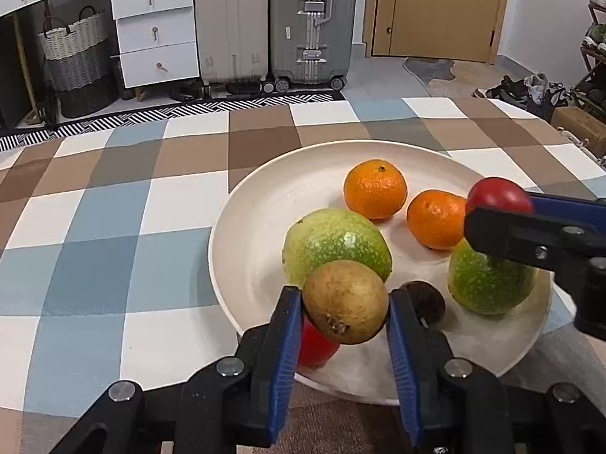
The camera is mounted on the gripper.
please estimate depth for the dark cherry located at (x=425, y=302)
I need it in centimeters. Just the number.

16.8

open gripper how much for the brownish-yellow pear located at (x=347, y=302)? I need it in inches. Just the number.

1.1

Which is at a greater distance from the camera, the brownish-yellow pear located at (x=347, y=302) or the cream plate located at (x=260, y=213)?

cream plate

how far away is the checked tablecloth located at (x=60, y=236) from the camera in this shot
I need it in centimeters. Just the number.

20.6

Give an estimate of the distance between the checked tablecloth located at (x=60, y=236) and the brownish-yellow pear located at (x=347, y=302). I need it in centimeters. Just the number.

23.2

